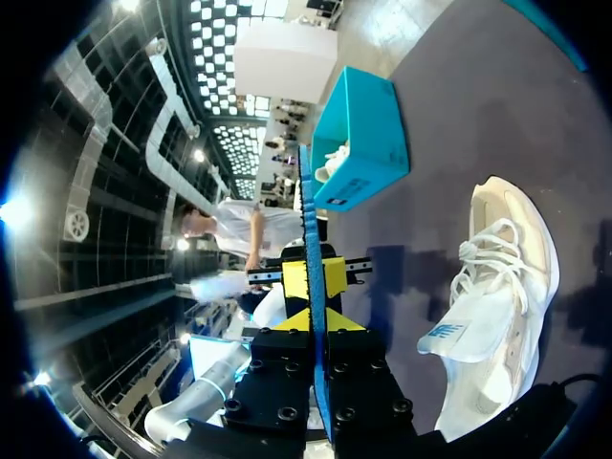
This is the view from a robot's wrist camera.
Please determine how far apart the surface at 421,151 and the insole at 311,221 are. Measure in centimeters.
34.2 cm.
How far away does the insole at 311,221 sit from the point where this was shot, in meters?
0.105 m.
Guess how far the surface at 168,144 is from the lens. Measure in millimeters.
4524 mm.
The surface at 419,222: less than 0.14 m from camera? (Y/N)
N.
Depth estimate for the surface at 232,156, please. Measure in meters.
7.230 m.
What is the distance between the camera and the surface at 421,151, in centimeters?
33.2 cm.
